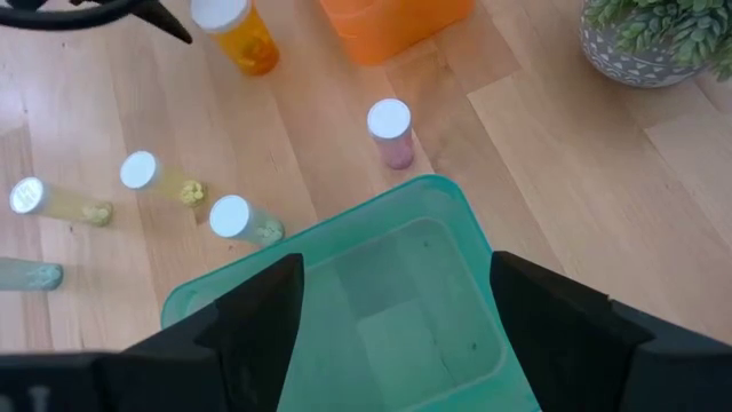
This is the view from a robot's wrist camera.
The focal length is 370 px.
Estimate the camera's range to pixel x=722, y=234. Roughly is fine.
around 9 inches
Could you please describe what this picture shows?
A gripper is held over a teal bin on a wooden surface, with several small white-capped containers, an orange container and a potted plant around it.
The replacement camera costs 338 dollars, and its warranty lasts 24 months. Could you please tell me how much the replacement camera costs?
The replacement camera costs 338 dollars.
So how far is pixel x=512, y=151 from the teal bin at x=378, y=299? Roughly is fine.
around 6 inches
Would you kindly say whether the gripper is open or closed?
The gripper is open.
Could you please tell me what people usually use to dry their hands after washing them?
A towel.
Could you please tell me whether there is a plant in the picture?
Yes, there is.
